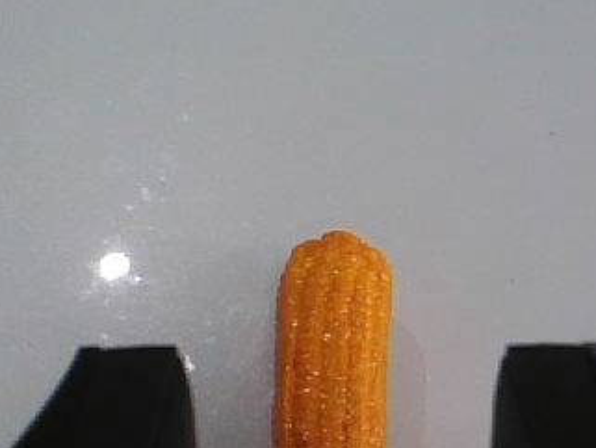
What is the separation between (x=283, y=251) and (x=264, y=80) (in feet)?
0.34

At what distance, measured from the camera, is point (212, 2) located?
49.8cm

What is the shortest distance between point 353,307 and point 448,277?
7.0 centimetres

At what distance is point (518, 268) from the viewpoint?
40.2 cm

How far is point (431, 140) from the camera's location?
1.449ft

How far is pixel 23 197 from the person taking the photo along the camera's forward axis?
43.5 centimetres

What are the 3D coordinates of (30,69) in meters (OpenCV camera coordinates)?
(-0.139, -0.081, 0.478)

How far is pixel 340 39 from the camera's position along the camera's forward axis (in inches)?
18.88

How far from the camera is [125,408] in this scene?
0.330 feet

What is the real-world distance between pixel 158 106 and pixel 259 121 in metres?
0.05

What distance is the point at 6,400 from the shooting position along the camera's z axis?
1.254ft

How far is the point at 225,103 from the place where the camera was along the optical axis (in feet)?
1.51

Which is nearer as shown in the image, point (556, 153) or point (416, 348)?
point (416, 348)

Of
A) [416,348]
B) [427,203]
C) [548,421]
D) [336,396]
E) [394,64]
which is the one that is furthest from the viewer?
[394,64]

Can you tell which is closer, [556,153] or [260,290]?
[260,290]

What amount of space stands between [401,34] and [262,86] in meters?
0.08

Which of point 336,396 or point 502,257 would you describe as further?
point 502,257

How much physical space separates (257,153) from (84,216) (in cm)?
8.6

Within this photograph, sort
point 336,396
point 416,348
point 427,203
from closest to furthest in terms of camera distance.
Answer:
point 336,396
point 416,348
point 427,203

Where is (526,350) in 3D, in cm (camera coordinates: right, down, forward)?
(2.8, 1.6, 11.4)

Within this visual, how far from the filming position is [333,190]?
42.9 centimetres

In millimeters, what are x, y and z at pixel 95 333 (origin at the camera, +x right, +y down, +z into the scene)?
(-86, 46, 396)

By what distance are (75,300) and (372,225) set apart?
0.444ft
